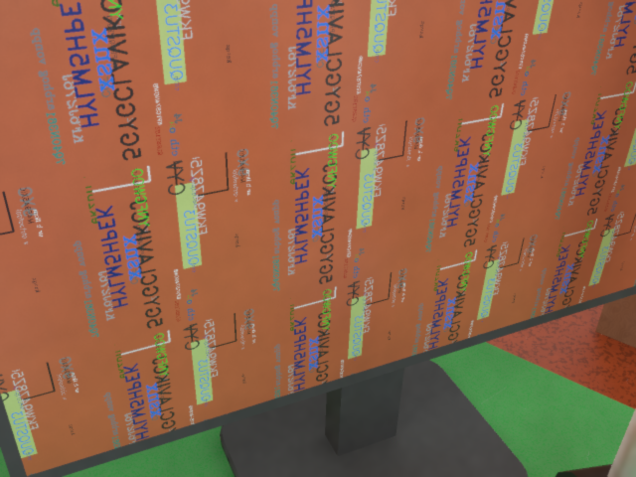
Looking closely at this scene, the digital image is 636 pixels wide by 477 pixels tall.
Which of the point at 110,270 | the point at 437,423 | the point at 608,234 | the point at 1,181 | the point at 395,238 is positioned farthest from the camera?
the point at 437,423

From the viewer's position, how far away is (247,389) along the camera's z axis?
48.2 cm

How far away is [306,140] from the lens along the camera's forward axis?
39.7 centimetres

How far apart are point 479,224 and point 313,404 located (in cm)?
23.9

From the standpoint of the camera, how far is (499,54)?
42.2cm

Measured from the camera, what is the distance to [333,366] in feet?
1.663

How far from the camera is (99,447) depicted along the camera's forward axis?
453 mm

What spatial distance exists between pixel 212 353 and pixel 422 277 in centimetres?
15.5

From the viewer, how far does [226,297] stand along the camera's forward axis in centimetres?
43.2

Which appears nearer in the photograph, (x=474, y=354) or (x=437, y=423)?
(x=437, y=423)

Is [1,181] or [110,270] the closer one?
[1,181]

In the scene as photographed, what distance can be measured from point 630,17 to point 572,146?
0.294 feet

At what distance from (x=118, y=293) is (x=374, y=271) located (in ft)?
0.551

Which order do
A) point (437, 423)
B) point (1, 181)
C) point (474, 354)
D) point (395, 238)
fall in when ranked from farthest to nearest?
1. point (474, 354)
2. point (437, 423)
3. point (395, 238)
4. point (1, 181)

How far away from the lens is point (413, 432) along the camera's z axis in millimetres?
606

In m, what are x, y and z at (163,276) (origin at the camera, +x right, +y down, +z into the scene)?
(-0.088, 0.022, 0.405)

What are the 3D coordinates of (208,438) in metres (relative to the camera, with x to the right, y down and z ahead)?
(-0.094, 0.172, 0.608)

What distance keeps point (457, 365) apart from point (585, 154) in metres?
0.268

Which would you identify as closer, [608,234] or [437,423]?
[608,234]

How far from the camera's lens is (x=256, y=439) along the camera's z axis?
23.46 inches

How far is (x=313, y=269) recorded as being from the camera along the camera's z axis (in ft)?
1.478

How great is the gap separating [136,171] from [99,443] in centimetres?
19.3

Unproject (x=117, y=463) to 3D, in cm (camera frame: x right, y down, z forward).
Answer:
(-16.5, 18.5, 58.4)
